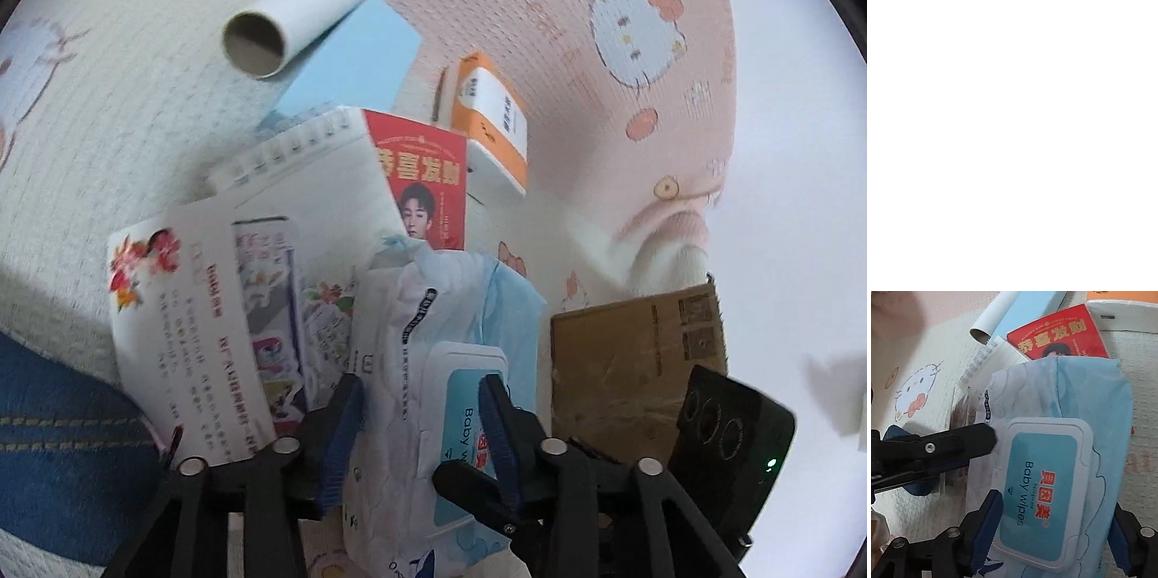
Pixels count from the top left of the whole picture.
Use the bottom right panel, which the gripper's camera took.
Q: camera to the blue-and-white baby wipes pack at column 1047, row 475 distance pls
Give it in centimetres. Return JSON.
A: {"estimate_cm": 10.5}
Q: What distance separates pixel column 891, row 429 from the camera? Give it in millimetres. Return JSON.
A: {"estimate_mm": 262}
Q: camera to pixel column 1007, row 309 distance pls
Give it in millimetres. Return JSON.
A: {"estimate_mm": 242}
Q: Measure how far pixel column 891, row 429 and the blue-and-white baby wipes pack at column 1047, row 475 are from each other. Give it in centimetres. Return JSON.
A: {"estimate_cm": 26.2}
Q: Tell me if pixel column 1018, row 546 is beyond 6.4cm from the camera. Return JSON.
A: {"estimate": true}
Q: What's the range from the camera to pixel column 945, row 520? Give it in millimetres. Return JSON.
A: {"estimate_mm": 198}
